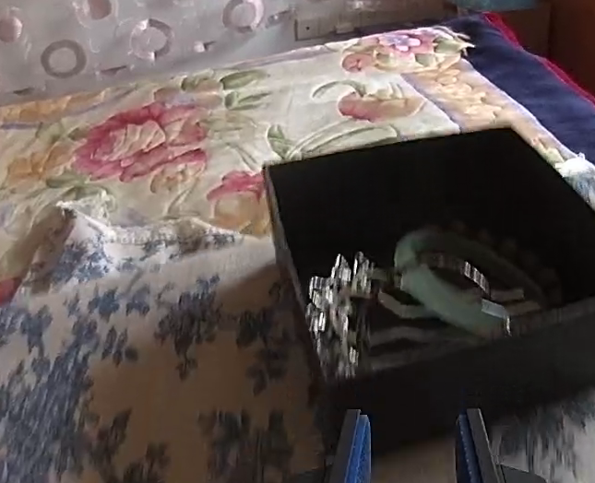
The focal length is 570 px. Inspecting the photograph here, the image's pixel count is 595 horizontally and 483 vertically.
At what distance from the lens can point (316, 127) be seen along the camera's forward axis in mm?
1025

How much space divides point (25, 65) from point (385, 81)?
53.08 inches

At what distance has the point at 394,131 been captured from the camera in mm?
972

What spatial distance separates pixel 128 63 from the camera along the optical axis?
189.9 cm

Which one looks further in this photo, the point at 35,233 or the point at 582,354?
the point at 35,233

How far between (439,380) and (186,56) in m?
1.97

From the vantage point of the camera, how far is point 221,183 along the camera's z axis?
2.915 ft

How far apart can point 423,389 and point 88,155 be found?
1.01m

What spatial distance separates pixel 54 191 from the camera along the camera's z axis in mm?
960

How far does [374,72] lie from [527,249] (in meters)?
1.00

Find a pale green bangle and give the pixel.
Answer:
[444, 272]

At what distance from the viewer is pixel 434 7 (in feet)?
6.66

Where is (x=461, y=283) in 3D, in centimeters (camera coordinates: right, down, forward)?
(6.3, 1.6, 21.0)

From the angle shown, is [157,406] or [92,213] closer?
[157,406]

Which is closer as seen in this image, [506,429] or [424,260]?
[506,429]

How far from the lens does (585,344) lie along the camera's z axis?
0.18 meters

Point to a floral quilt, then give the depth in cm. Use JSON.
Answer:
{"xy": [121, 138], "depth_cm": 107.9}

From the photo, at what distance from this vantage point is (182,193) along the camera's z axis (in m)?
0.89

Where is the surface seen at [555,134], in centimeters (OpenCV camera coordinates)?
(45.6, -20.2, 93.4)
